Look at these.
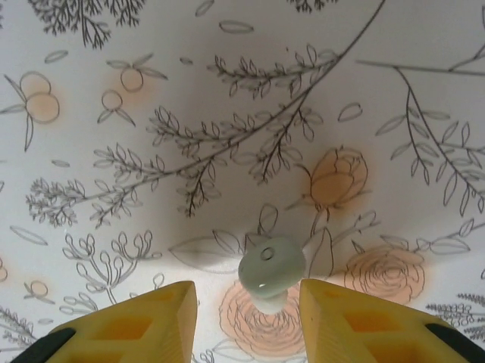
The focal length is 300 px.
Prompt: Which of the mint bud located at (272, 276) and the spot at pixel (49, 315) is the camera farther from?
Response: the spot at pixel (49, 315)

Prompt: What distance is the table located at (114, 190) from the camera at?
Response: 9.7 centimeters

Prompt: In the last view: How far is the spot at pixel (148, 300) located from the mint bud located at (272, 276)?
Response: 3.6 centimeters

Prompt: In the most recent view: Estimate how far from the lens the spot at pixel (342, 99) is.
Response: 8.2 centimeters

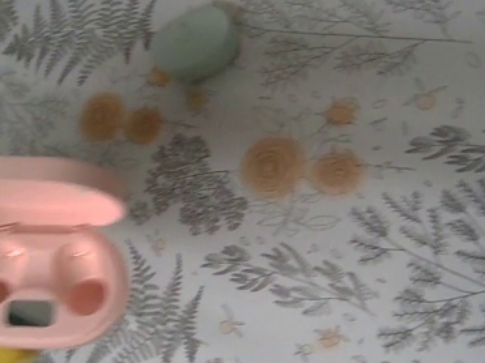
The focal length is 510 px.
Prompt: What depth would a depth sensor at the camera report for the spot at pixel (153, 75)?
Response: 38.3 centimeters

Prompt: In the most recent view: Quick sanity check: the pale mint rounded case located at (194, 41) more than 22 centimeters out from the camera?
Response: yep

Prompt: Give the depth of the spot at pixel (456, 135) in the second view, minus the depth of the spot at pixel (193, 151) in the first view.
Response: 20.2 centimeters

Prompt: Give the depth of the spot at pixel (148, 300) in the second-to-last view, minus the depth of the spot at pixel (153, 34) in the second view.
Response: -31.7 centimeters

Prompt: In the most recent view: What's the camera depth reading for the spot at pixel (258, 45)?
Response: 35.6 centimeters

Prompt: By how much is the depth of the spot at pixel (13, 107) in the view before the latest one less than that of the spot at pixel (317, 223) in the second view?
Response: 21.7 centimeters

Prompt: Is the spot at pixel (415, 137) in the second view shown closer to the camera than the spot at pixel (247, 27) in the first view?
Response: nope

